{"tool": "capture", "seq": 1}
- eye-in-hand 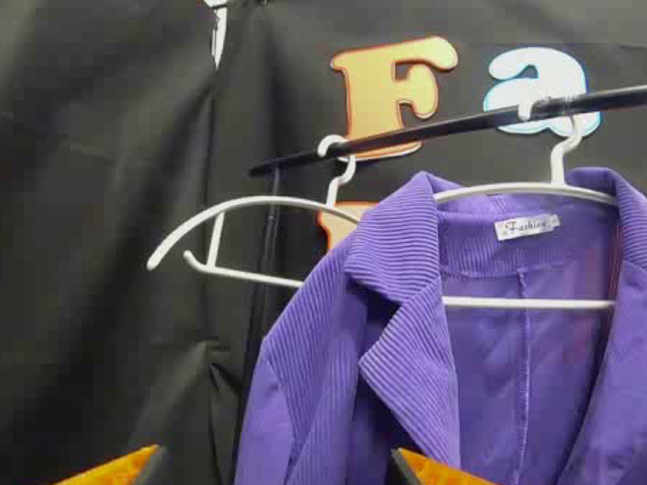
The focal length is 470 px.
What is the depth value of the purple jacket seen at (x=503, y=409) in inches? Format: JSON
{"result_in": 12.2}
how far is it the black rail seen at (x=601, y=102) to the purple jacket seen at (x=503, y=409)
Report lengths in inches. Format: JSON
{"result_in": 11.2}
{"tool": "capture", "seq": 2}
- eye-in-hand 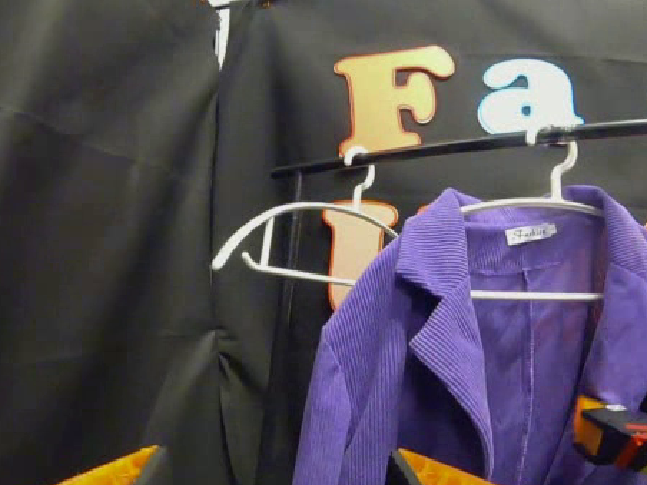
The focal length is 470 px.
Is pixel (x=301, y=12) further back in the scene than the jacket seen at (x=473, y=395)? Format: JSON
{"result": true}
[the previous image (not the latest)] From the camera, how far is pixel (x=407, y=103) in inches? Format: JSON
{"result_in": 34.7}
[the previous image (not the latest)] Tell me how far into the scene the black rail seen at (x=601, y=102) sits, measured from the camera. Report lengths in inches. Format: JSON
{"result_in": 12.1}
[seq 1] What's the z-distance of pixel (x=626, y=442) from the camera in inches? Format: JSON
{"result_in": 9.6}
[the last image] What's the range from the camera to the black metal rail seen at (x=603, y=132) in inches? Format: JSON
{"result_in": 15.0}
